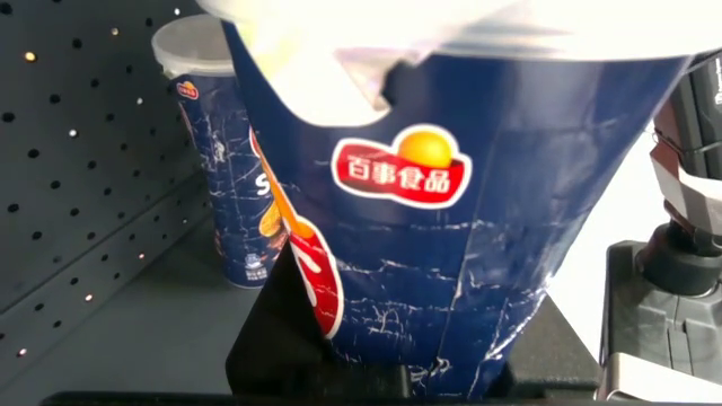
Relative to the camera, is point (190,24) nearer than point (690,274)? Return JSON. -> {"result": true}
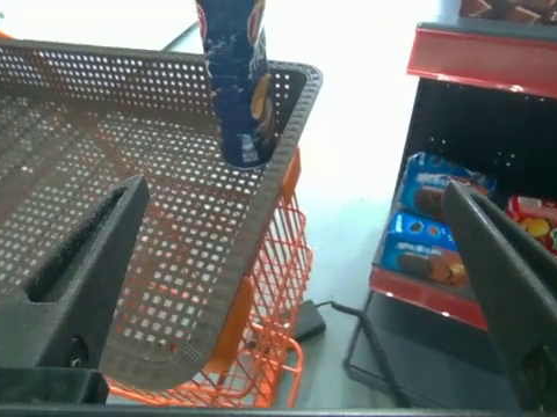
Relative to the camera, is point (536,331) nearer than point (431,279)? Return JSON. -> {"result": true}
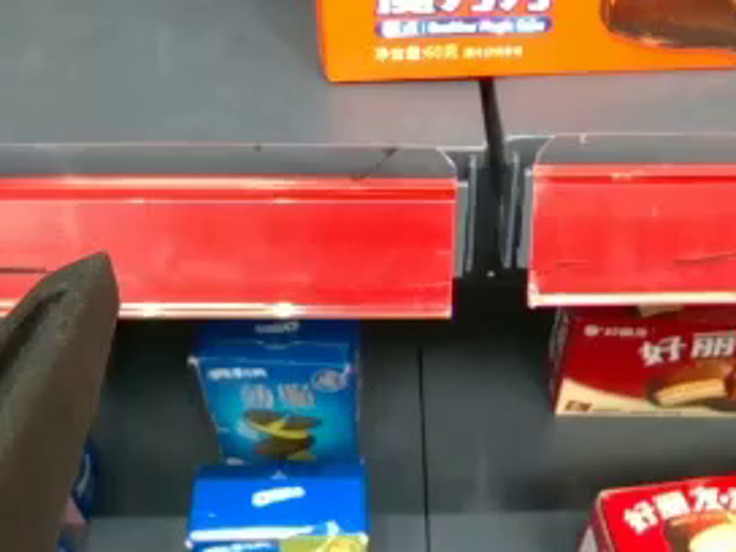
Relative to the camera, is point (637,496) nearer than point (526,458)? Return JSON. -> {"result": true}
